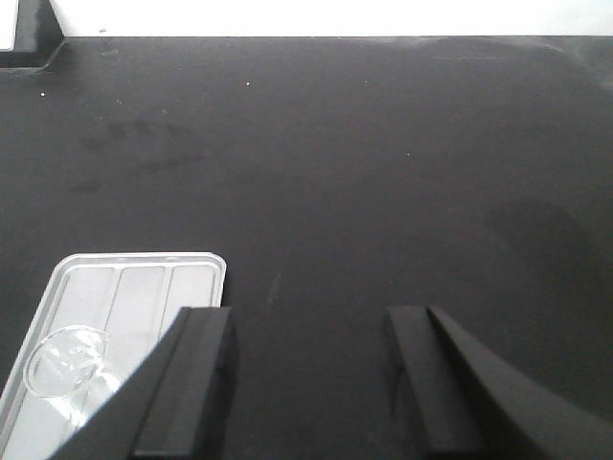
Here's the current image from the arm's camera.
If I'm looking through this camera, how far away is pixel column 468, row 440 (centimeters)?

About 7.4 centimeters from the camera.

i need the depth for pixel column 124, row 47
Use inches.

About 27.5 inches.

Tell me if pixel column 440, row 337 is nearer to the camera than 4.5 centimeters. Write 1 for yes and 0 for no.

0

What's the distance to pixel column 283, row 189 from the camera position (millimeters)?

It's 500 millimeters away.

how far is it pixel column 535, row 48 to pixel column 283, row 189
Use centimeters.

Roughly 46.8 centimeters.

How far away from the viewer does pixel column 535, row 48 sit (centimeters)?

Roughly 70.3 centimeters from the viewpoint.

